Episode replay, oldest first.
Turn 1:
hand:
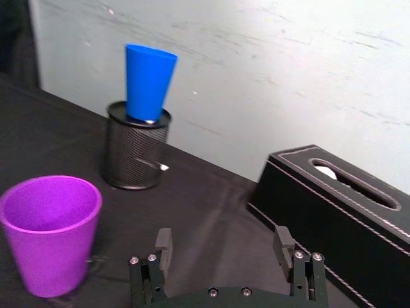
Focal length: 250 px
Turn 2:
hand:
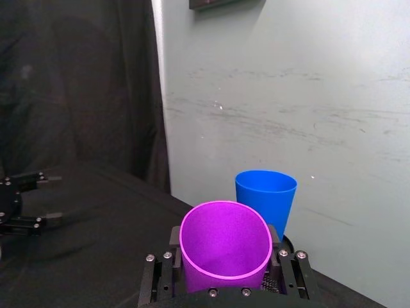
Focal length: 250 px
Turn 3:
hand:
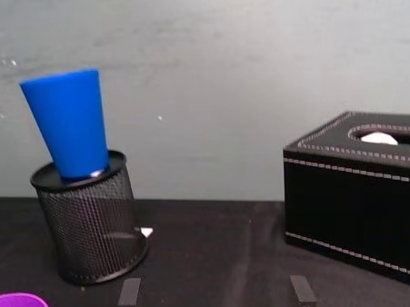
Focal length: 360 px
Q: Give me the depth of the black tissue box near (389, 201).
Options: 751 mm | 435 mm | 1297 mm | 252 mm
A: 252 mm
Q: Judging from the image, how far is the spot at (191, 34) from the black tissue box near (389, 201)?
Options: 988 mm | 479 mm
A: 479 mm
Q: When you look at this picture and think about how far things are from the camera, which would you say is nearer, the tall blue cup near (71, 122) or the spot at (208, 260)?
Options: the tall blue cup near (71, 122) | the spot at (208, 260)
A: the tall blue cup near (71, 122)
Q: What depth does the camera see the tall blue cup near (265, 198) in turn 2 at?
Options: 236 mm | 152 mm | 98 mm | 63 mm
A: 236 mm
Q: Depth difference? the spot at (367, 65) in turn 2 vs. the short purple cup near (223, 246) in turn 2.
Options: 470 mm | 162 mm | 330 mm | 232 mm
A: 330 mm
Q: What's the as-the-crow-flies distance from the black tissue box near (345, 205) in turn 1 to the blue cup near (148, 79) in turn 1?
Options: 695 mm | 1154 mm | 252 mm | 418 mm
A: 252 mm
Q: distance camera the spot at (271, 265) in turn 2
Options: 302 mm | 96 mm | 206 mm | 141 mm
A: 141 mm
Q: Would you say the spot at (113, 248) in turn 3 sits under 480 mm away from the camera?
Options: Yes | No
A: Yes
